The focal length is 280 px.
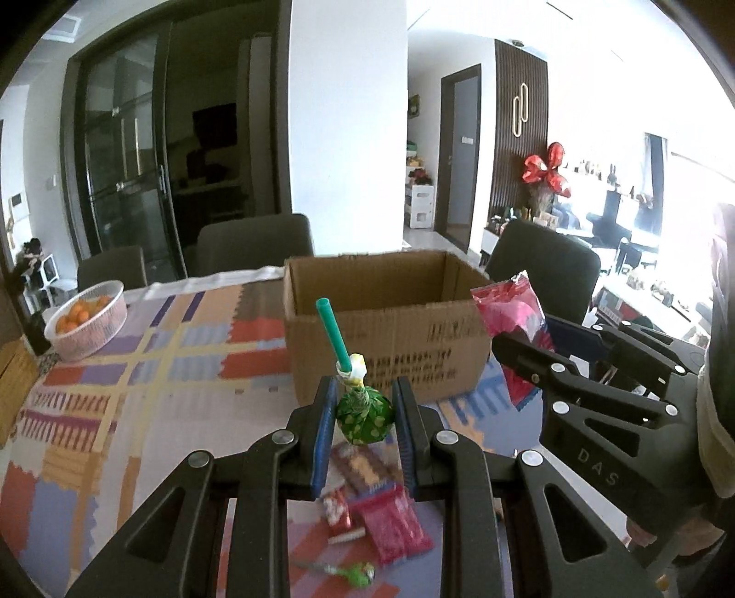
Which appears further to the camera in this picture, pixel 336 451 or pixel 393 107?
pixel 393 107

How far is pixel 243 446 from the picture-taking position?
0.28 m

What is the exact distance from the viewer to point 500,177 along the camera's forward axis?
7.104ft

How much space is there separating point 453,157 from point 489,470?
378.8cm

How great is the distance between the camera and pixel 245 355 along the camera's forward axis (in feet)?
1.38

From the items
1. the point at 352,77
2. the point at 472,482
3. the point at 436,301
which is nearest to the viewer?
the point at 472,482

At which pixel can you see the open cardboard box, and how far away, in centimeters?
(386, 318), 25.4 centimeters

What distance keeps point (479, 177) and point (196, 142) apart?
2.78 meters

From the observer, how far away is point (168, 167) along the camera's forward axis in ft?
3.75

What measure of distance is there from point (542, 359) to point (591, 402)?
3.8 centimetres

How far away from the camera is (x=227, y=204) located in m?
2.51

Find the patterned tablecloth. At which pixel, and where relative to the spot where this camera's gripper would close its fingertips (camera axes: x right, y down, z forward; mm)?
(138, 396), offset (-351, 95, 191)

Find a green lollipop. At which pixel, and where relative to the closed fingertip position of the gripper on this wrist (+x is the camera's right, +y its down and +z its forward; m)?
(364, 416), offset (0.000, 0.004, -0.030)

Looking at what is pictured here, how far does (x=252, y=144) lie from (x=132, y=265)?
3.330 feet

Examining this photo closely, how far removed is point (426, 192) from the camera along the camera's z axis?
3.35 m

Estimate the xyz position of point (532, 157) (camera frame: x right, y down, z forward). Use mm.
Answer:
(1537, -1420, 1953)

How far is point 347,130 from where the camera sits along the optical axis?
1.19 m

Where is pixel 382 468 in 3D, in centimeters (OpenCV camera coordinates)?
(1.9, 16.1, 26.1)

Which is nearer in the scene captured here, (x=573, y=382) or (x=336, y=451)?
(x=573, y=382)

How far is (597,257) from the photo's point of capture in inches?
21.65
